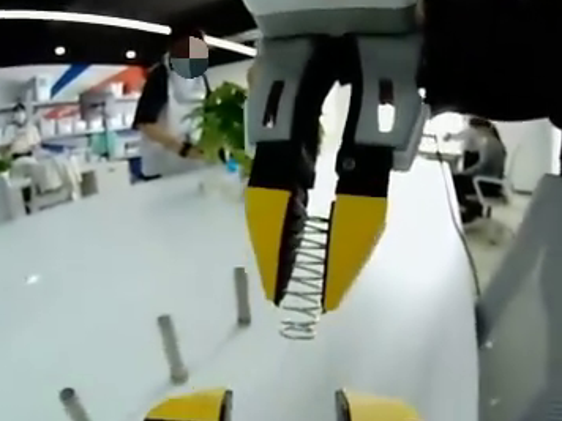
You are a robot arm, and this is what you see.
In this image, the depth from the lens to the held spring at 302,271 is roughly 139 millimeters.
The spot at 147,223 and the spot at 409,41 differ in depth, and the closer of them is the spot at 409,41.
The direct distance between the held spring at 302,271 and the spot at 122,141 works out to 4666 millimeters.
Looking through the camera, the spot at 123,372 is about 237 millimeters away.
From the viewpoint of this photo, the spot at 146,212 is 833 millimeters away.
